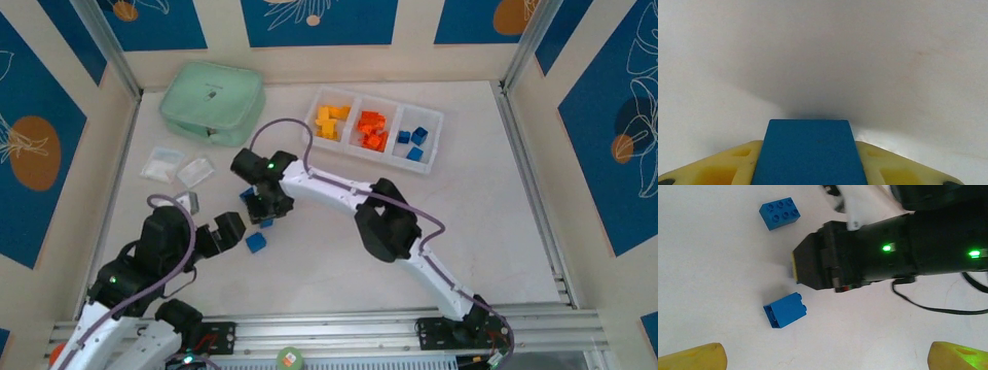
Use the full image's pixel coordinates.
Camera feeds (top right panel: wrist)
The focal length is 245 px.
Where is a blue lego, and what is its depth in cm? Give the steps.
Pixel: (806, 166)
Opposite edges: (755, 167), (862, 167)
Size in the image = 862 − 755 = 107 px
Actual size ≈ 3.1 cm
Distance = focal length × actual size ÷ size in the image = 245 × 3.1 ÷ 107 = 7.1 cm
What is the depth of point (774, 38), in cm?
10.1
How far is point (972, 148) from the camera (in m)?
0.10
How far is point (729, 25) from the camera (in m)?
0.10
